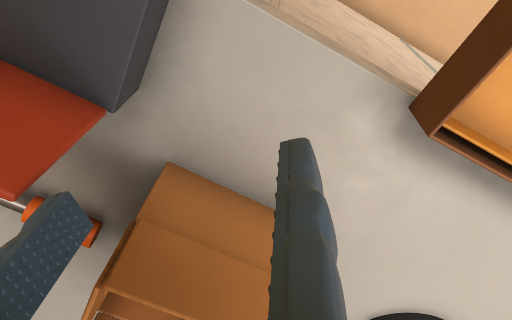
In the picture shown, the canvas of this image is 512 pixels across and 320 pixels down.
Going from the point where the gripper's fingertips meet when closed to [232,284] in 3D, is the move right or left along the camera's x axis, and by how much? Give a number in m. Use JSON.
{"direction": "left", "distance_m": 0.029}

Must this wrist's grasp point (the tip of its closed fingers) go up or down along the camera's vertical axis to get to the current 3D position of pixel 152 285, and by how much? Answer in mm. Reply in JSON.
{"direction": "down", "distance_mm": 79}

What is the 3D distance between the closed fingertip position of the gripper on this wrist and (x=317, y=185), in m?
0.027

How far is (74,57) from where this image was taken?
0.754ft

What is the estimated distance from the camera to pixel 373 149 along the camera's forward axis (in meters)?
0.304

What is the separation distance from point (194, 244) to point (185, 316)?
5.7cm

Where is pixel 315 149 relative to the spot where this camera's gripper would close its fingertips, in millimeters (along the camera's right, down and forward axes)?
(41, -11, 173)

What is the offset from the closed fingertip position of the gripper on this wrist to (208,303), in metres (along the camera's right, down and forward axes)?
(-0.044, 0.095, 0.098)

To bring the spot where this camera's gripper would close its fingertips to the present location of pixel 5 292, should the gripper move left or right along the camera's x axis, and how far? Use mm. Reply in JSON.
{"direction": "left", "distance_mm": 97}

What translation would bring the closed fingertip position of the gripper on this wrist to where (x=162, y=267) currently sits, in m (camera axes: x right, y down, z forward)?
(-0.076, 0.072, 0.102)

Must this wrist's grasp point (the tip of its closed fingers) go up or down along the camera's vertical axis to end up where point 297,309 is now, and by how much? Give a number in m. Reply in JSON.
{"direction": "down", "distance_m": 0.028}

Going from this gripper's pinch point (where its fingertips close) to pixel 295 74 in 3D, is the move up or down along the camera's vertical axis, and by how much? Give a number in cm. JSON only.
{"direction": "up", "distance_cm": 6.9}

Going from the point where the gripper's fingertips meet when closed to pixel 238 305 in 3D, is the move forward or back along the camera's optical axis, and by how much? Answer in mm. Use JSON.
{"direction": "forward", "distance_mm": 108}

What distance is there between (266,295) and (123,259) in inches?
4.23

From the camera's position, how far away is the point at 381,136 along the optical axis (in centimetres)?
29.7

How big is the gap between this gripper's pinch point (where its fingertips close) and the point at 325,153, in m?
0.182

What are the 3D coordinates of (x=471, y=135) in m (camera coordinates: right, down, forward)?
(0.158, -0.018, 0.254)

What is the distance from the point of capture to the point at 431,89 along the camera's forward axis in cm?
26.0

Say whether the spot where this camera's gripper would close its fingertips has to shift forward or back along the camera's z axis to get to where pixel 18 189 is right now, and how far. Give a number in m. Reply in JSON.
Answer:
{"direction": "forward", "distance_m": 0.032}

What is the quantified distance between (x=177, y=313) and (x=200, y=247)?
56 mm
